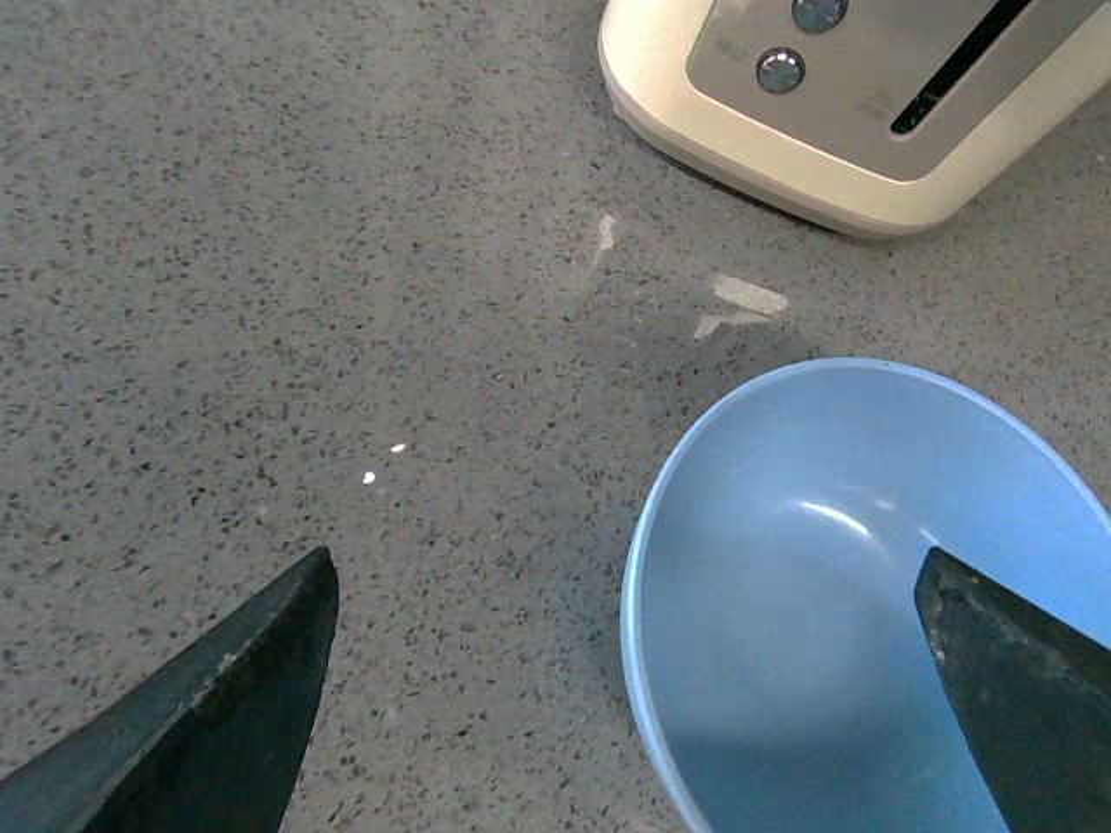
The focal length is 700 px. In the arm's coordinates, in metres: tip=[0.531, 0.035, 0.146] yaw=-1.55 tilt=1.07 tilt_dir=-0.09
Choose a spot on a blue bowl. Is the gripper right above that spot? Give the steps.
Blue bowl: pixel (834, 608)
Going straight down, the gripper lands at: (510, 688)
Error right in the image ~ 0.097 m
Error up in the image ~ 0.026 m
Image right, in the arm's axes = (cos(yaw), sin(yaw)) = (cos(-1.55), sin(-1.55)) = (0.021, -1.000)
Image up, in the arm's axes = (-sin(yaw), cos(yaw)) = (1.000, 0.021)
Move = error right * image right + error up * image up = 0.097 * (0.021, -1.000) + 0.026 * (1.000, 0.021) = (0.028, -0.096) m
New position = tip + move = (0.531, 0.035) + (0.028, -0.096) = (0.559, -0.061) m
Length of the move = sqrt(0.028**2 + (-0.096)**2) = 0.100 m
Lined up (within 0.02 m)? 0.100 >= 0.02, so no
